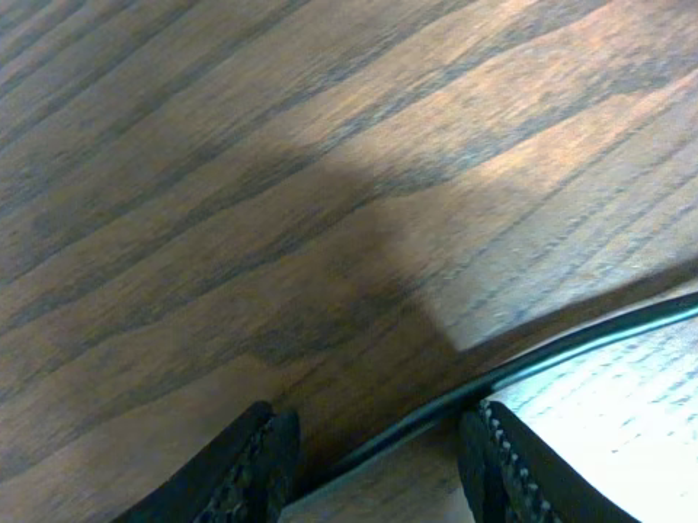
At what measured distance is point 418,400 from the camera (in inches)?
3.78

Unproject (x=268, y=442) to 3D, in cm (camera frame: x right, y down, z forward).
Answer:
(-1.5, 3.3, 8.7)

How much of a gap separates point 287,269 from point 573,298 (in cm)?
5.9

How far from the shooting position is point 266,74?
98 millimetres

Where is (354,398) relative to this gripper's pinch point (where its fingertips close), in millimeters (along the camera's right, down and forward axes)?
(-4, -6, 2)

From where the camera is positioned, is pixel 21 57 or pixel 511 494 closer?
pixel 511 494

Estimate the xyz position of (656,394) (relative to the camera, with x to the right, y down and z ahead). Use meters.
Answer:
(0.063, 0.027, 0.092)

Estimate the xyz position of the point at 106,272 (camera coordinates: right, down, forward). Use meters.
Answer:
(-0.050, 0.002, 0.101)

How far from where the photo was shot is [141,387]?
10.1 cm

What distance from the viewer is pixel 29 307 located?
0.103 meters

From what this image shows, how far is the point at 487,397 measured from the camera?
0.095 meters

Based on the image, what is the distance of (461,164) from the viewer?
0.311ft

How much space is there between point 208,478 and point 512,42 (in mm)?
95

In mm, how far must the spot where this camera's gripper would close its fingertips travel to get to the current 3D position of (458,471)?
20

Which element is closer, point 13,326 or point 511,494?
point 511,494

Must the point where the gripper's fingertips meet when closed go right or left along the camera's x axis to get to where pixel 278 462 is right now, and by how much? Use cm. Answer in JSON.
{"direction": "left", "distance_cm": 1.8}

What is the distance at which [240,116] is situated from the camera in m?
0.098

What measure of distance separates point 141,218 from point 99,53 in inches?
1.40

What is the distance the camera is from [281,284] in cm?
9.8

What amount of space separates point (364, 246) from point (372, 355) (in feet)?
0.073

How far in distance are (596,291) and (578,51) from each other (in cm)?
4.9

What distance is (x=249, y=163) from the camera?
9.8 cm

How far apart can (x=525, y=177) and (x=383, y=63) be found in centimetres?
3.7

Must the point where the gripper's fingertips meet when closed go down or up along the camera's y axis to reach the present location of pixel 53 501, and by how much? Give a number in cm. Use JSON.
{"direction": "down", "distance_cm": 1.7}
